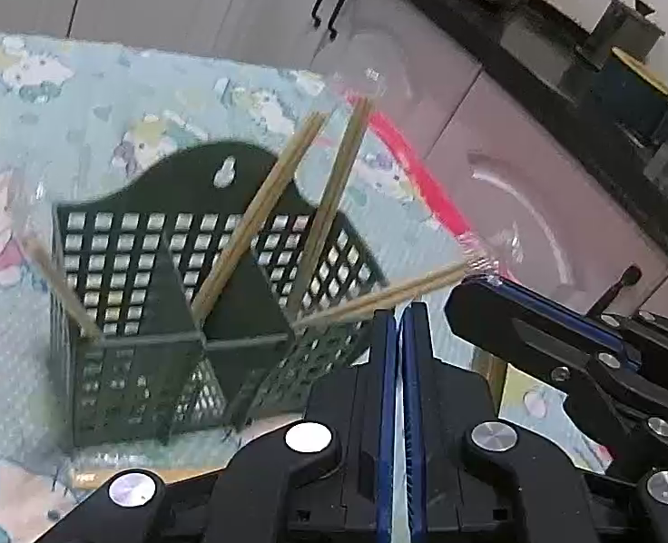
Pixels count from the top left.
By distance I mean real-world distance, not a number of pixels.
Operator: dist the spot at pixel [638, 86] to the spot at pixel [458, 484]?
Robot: They're about 763 millimeters apart.
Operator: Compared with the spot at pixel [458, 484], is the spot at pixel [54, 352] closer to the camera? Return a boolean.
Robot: False
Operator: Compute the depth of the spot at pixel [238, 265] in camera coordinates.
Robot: Roughly 313 millimeters.
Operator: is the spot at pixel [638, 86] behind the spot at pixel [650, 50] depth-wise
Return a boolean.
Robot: False
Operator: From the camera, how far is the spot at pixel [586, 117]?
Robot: I'd estimate 601 millimeters.
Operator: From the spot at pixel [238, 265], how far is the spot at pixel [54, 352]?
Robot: Somewhere around 117 millimeters.
